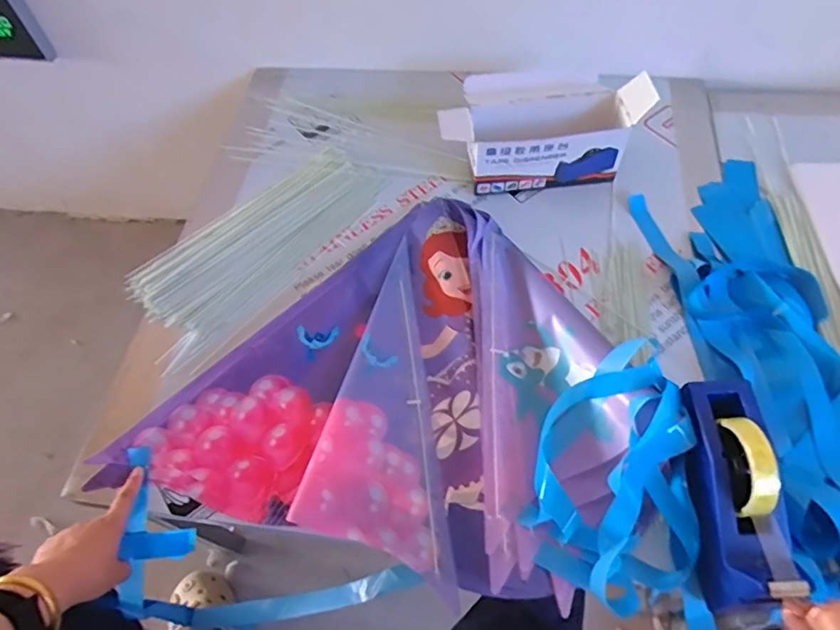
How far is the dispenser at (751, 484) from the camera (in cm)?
52.6
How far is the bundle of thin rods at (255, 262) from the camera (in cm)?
81.2
